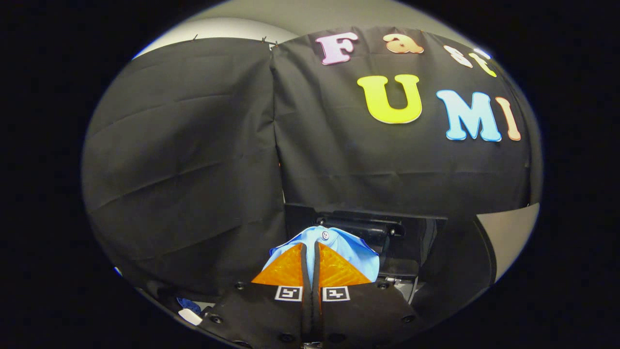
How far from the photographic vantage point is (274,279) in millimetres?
77

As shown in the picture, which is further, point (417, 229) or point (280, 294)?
point (417, 229)

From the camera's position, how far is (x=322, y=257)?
0.109 metres

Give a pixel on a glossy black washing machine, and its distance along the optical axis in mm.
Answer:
(387, 237), 269 mm

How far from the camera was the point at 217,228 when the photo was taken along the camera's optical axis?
0.627 meters

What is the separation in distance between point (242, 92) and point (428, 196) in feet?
3.733

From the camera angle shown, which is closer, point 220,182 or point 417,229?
point 417,229

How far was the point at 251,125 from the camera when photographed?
70.7 centimetres

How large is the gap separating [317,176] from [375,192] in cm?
31.3

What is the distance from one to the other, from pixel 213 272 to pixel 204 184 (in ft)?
1.827

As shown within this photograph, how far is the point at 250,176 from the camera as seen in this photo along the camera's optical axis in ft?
2.386

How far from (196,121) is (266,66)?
59.2 cm

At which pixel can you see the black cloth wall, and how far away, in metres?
(193,160), 0.538 metres

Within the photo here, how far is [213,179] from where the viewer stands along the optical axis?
0.611 metres

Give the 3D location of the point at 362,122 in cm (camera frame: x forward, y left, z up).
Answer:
(70.6, -23.4, 32.6)

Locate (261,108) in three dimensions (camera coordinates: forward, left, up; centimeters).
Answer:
(72.6, 28.0, 44.1)

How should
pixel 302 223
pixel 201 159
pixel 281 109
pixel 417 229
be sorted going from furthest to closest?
pixel 281 109 → pixel 201 159 → pixel 302 223 → pixel 417 229

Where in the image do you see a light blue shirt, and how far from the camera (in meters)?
(339, 245), 0.139 meters

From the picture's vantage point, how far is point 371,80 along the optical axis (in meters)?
0.618

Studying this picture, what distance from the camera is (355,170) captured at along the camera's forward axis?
2.548 feet
